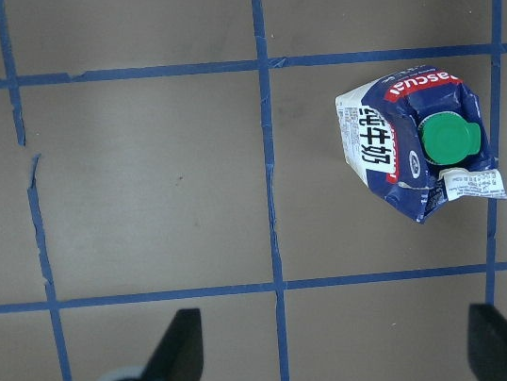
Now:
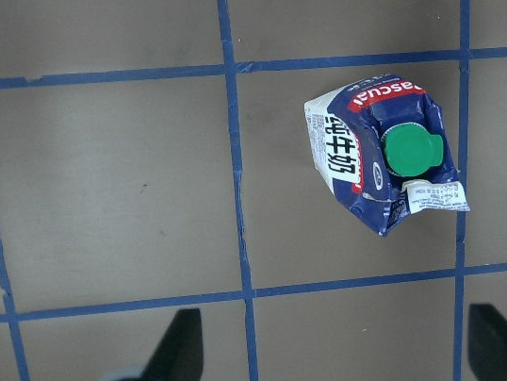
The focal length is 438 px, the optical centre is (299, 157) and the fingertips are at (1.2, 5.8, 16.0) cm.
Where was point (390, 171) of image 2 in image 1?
[427, 159]
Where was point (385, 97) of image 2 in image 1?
[422, 87]
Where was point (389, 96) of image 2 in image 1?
[426, 86]
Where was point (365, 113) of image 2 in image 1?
[402, 102]
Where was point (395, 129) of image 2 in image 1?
[432, 118]
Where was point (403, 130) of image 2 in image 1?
[441, 119]
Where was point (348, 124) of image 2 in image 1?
[383, 114]
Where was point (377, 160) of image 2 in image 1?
[414, 149]
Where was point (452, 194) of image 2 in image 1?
[490, 182]
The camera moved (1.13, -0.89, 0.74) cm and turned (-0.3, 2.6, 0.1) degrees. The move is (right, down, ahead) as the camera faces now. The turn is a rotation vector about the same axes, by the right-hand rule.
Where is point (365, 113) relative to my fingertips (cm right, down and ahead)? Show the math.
Match in image 1: (402, 102)
Lens distortion: small
Without the rotation = (402, 102) rotated by (0.3, -2.6, -0.1) degrees = (381, 100)
Parallax in x = 381 - 365 = 16 px
Pixels from centre = 381 - 299 = 82 px
Depth = (focal length * move right - pixels from centre * move ahead) / parallax = (438 * 1.13 - 82 * 0.74) / 16 = (494.94 - 60.68) / 16 = 434.26 / 16 = 27.1 cm
Right of the camera = (x - centre x) * depth / focal length = (365 - 299) * 27.1 / 438 = 4.1 cm
Down from the camera = (y - centre y) * depth / focal length = (113 - 157) * 27.1 / 438 = -2.7 cm
Offset = (right, down, depth) - fingertips = (4.1, -2.7, 27.1) - (1.2, 5.8, 16.0) = (2.9, -8.5, 11.1) cm
Between the fingers? no
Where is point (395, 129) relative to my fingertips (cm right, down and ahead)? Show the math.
Match in image 1: (432, 118)
Lens distortion: small
Without the rotation = (432, 118) rotated by (0.3, -2.6, -0.1) degrees = (411, 116)
Parallax in x = 411 - 395 = 16 px
Pixels from centre = 411 - 299 = 112 px
Depth = (focal length * move right - pixels from centre * move ahead) / parallax = (438 * 1.13 - 112 * 0.74) / 16 = (494.94 - 82.88) / 16 = 412.06 / 16 = 25.8 cm
Right of the camera = (x - centre x) * depth / focal length = (395 - 299) * 25.8 / 438 = 5.7 cm
Down from the camera = (y - centre y) * depth / focal length = (129 - 157) * 25.8 / 438 = -1.6 cm
Offset = (right, down, depth) - fingertips = (5.7, -1.6, 25.8) - (1.2, 5.8, 16.0) = (4.5, -7.4, 9.8) cm
Between the fingers? no
